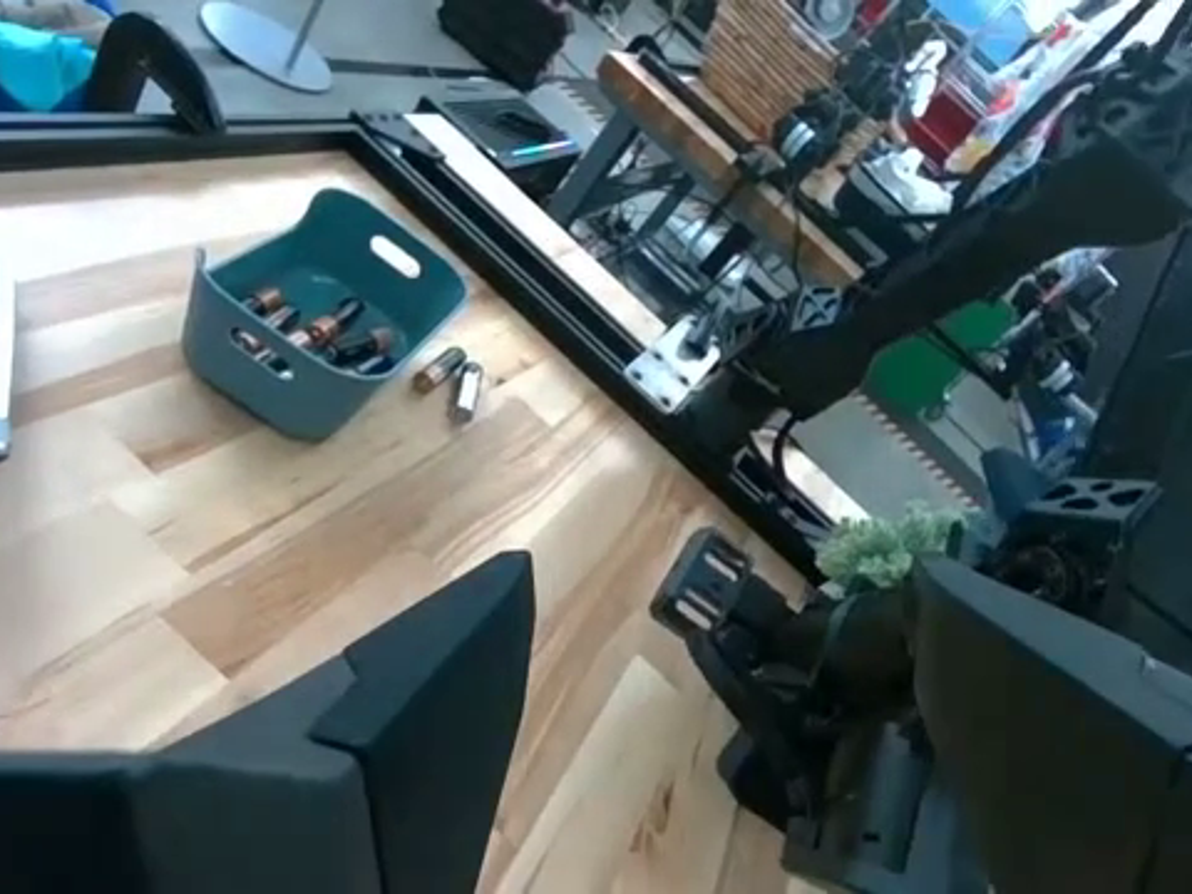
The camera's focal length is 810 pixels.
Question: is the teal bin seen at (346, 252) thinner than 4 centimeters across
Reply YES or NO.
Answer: NO

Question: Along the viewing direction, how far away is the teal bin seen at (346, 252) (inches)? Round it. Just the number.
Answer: 20

